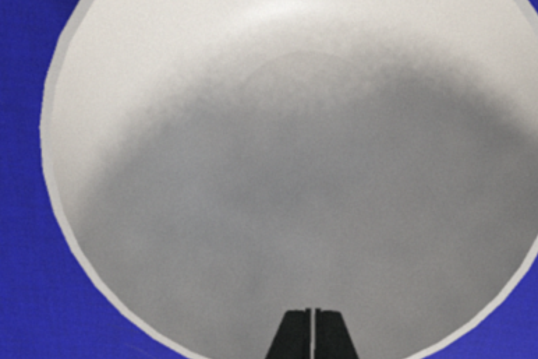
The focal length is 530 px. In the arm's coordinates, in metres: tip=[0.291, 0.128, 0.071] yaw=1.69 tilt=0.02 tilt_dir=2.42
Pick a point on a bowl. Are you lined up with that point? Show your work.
Bowl: pixel (304, 126)
Spot straight below the gripper: (311, 147)
Offset right in the image: about -0.003 m
Offset up in the image: about 0.008 m
Image right, in the arm's axes = (cos(yaw), sin(yaw)) = (cos(1.69), sin(1.69)) = (-0.119, 0.993)
Image up, in the arm's axes = (-sin(yaw), cos(yaw)) = (-0.993, -0.119)
Move = offset right * image right + offset up * image up = -0.003 * (-0.119, 0.993) + 0.008 * (-0.993, -0.119) = (-0.008, -0.004) m
New position = tip + move = (0.291, 0.128) + (-0.008, -0.004) = (0.283, 0.124) m
Distance to move = sqrt((-0.008)^2 + (-0.004)^2) = 0.009 m
Lined up (within 0.02 m)? 0.009 < 0.02, so yes
